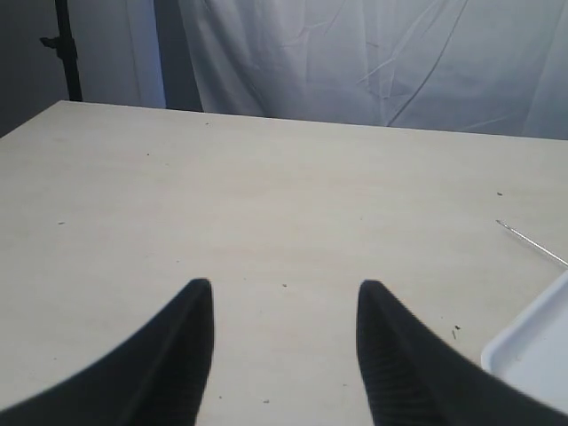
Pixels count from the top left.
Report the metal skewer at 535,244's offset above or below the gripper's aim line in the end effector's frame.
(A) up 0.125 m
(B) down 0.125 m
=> B
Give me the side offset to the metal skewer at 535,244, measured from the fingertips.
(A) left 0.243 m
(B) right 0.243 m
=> B
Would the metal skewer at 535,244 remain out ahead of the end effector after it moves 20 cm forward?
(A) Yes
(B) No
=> A
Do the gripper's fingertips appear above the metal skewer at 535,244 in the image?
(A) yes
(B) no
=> B
